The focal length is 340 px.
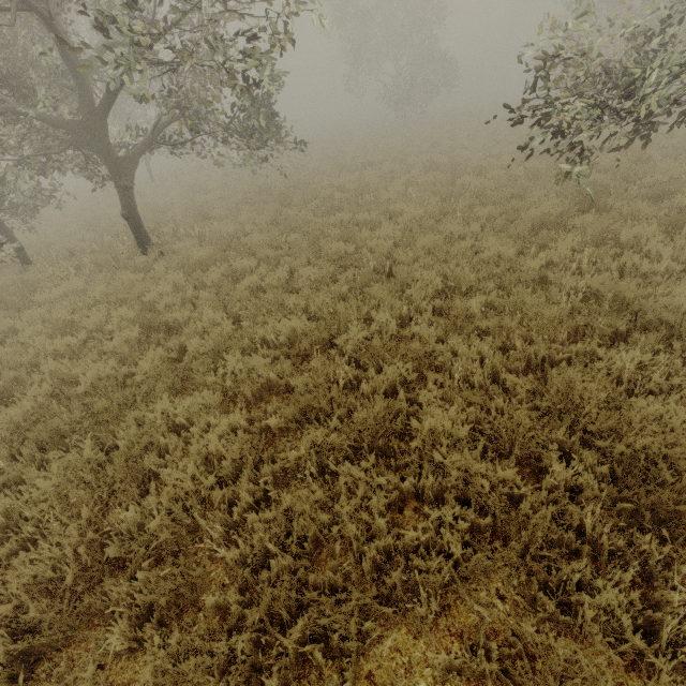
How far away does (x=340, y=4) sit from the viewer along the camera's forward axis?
87.7ft

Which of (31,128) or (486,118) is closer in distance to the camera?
(31,128)

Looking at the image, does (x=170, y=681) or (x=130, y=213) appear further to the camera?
(x=130, y=213)

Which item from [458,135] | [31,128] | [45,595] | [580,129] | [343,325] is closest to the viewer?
[45,595]

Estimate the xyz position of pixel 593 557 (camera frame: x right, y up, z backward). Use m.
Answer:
(2.00, -1.71, -2.73)

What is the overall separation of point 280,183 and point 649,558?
670 inches

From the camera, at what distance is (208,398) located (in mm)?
4480

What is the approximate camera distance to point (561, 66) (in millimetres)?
23922

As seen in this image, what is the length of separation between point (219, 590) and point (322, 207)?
33.6ft

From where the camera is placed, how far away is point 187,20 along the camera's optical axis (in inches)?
385

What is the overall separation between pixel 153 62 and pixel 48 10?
5.54 feet

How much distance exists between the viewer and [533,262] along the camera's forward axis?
6020 mm

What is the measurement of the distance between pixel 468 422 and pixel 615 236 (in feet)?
17.2

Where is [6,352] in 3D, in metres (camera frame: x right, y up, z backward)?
(-6.26, -0.17, -6.39)

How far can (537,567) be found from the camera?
2.45 metres

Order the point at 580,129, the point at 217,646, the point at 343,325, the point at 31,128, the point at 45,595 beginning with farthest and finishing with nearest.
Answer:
the point at 31,128, the point at 580,129, the point at 343,325, the point at 45,595, the point at 217,646

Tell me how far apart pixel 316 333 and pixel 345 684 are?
3524 mm

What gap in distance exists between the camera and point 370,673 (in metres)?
2.38

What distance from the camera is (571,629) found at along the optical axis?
2.41 meters

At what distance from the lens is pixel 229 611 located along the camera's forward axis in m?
2.56

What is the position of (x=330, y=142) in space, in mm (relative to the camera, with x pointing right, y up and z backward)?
(-976, 15912, -27156)

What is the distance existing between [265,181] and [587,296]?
15402 mm
